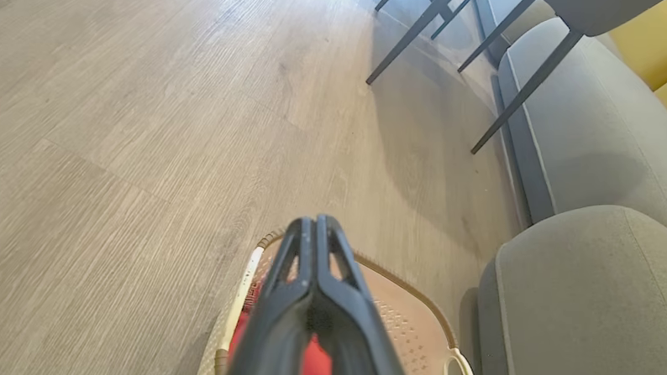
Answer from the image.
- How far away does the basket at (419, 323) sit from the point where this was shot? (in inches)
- It's 22 inches away.
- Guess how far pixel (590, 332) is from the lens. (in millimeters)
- 555 millimeters from the camera.
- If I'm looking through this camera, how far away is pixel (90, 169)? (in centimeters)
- Depth: 55 centimeters.
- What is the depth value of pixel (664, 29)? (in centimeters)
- Looks like 187 centimeters.
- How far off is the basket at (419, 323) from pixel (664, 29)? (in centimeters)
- About 214 centimeters.
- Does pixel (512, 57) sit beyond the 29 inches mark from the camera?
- Yes.
